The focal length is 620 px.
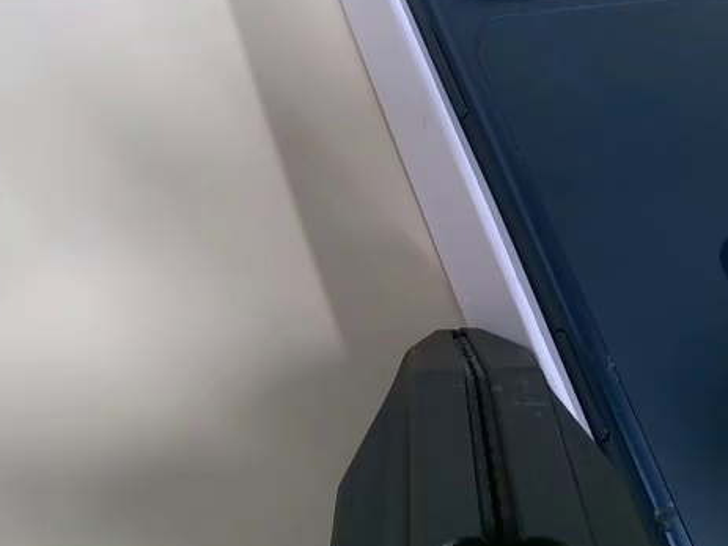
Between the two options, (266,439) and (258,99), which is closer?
(266,439)

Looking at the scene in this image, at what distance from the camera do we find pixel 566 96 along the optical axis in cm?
10.6

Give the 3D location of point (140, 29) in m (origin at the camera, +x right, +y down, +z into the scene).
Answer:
(-0.041, -0.045, 0.117)

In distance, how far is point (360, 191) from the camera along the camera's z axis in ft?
0.36

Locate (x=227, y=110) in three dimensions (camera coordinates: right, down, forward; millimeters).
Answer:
(-25, -30, 116)

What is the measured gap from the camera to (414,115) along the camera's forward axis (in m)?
0.11

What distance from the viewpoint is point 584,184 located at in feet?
0.33

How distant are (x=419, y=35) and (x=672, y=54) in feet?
0.17

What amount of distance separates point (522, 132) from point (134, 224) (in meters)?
0.07

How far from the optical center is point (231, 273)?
0.345ft

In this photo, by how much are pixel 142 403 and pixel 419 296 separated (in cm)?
4.6

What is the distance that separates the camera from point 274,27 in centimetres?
12.4

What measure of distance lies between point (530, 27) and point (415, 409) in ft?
0.25

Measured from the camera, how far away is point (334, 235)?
10.6cm

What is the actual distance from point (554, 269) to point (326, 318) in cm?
3.7

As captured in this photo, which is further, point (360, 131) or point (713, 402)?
point (360, 131)

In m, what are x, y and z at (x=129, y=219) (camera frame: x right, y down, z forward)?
(-0.039, -0.009, 0.104)

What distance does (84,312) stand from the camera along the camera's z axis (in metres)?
0.10

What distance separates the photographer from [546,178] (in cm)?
9.8
